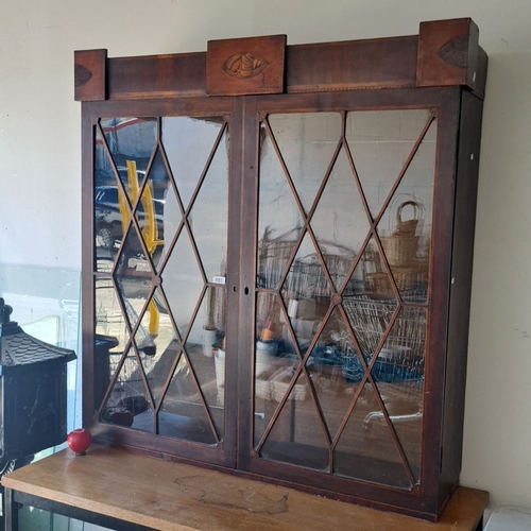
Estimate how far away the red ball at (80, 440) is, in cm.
184.0
